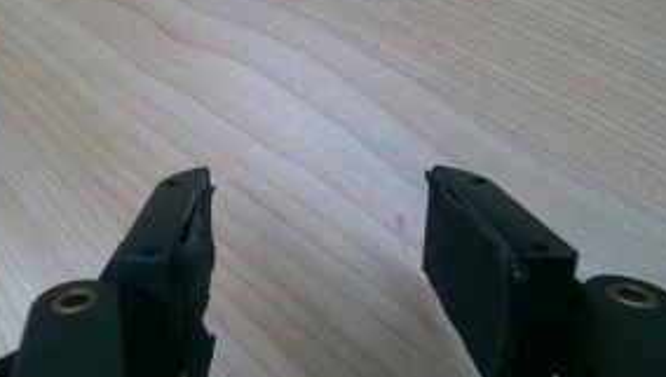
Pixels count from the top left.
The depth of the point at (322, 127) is 5.8 inches.
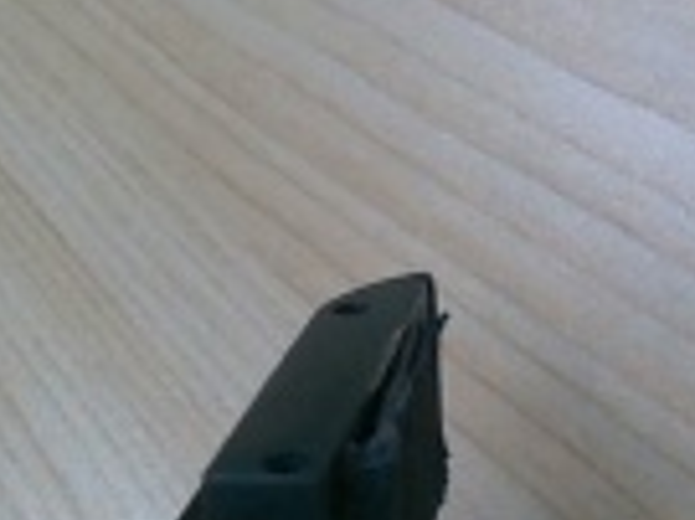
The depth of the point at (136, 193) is 6.3 inches.
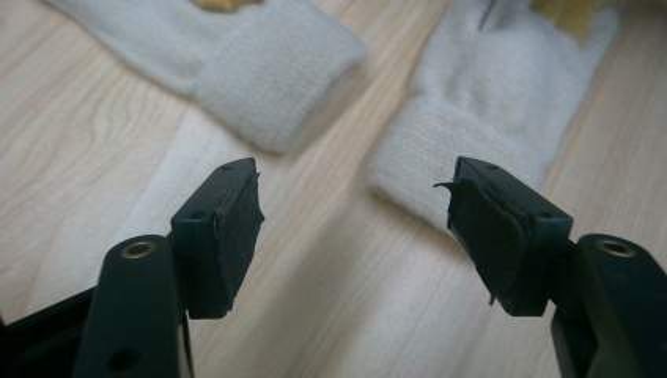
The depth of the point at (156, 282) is 2.5 inches.
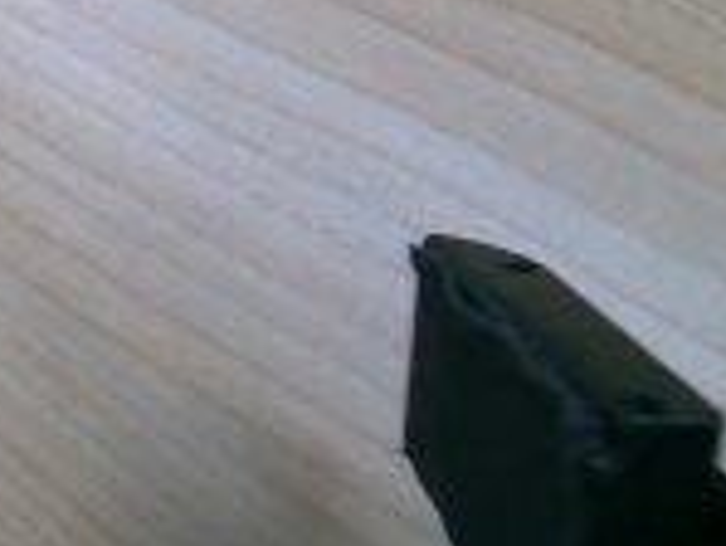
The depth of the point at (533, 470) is 3.2 inches.
